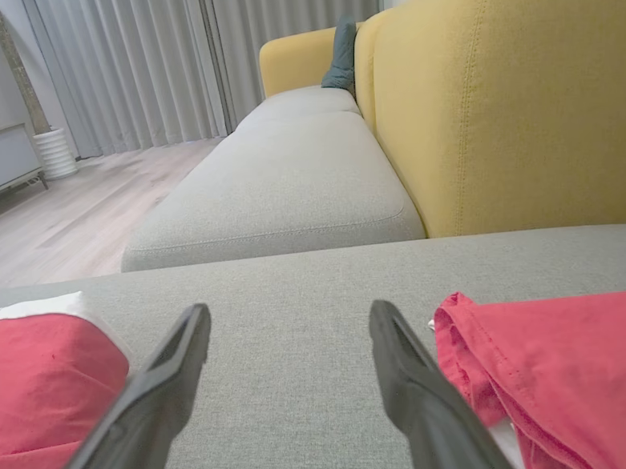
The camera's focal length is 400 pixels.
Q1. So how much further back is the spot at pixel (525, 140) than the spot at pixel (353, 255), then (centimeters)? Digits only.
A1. 7.1

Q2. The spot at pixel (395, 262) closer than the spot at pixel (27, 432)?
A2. nope

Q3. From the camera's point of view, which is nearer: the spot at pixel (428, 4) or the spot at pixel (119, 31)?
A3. spot at pixel (428, 4)

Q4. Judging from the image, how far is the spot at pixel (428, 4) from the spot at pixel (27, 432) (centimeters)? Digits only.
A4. 81.3

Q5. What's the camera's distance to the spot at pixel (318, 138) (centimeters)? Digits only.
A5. 115.2

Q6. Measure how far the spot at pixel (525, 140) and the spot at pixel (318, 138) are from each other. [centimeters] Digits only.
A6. 67.8

